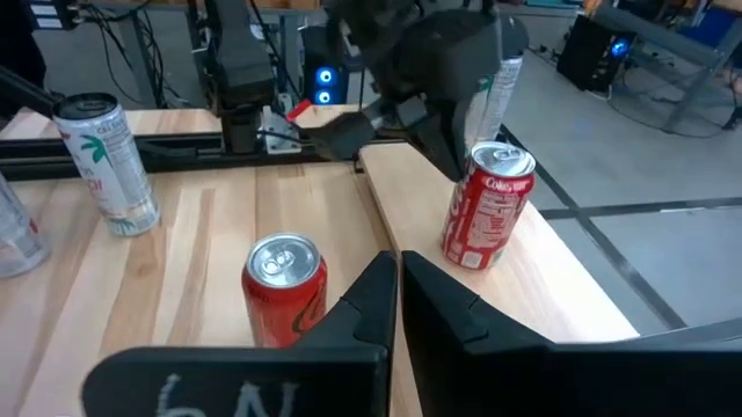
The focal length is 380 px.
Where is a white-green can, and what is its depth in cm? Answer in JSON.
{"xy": [91, 122], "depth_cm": 35.1}
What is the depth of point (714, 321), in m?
1.451
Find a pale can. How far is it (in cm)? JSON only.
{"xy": [24, 248], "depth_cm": 37.9}
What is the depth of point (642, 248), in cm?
173.3
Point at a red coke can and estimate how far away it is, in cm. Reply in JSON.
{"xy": [490, 192], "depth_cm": 32.4}
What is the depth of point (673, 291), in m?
1.546
